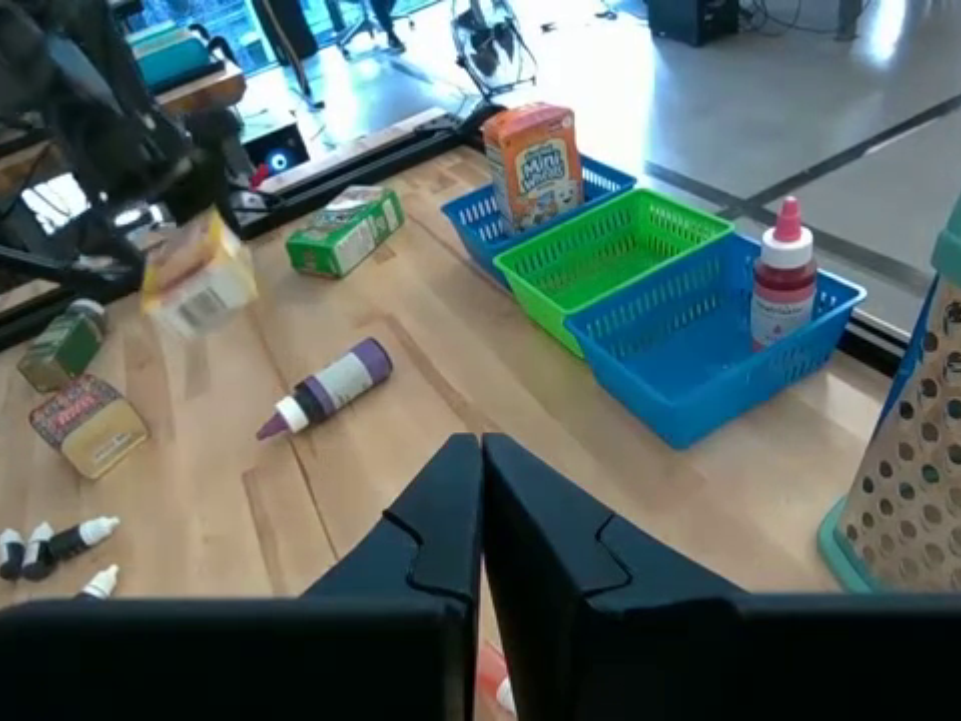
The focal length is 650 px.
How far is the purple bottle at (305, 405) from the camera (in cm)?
50.5
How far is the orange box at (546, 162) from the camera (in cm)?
58.2
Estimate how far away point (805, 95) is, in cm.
255.4
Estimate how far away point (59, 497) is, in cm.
53.4
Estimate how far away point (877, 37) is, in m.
2.778
